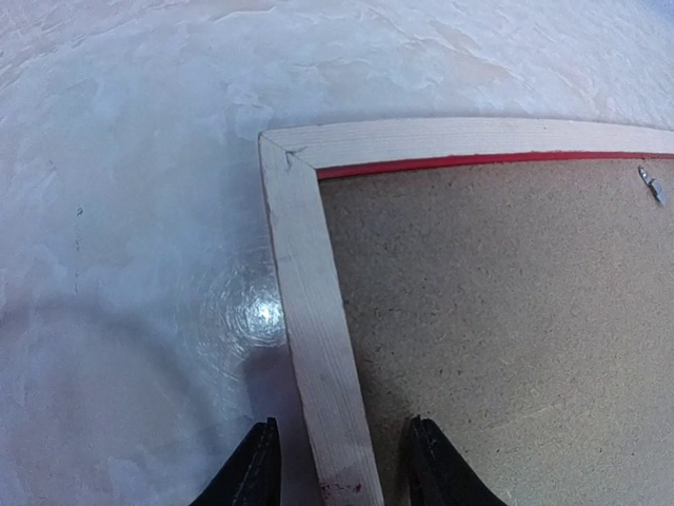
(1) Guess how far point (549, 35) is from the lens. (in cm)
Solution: 17.8 centimeters
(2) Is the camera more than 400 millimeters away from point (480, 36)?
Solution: no
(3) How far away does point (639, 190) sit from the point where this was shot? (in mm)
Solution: 153 millimeters
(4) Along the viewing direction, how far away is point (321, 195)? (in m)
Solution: 0.123 meters
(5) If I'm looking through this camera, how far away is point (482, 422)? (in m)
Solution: 0.109 meters
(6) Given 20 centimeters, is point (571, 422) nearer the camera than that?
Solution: yes
